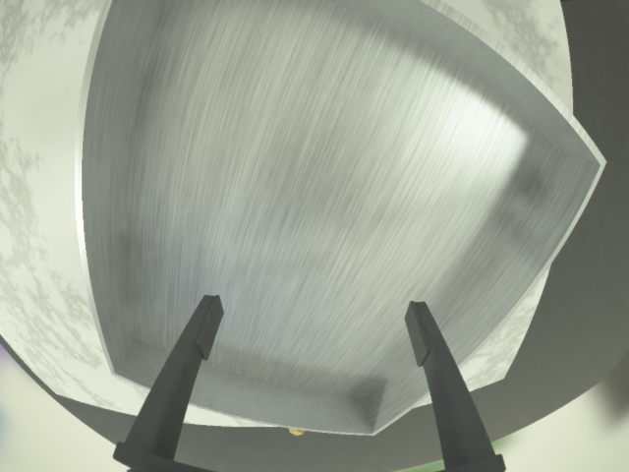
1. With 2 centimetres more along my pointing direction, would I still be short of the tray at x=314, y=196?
Yep.
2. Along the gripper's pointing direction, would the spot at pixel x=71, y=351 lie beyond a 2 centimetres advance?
Yep.
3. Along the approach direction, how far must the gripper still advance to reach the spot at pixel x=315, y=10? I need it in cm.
Around 4.6 centimetres.
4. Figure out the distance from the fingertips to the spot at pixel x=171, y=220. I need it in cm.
Around 9.1 centimetres.
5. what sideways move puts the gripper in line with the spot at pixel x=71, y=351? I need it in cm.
Left 29.4 centimetres.
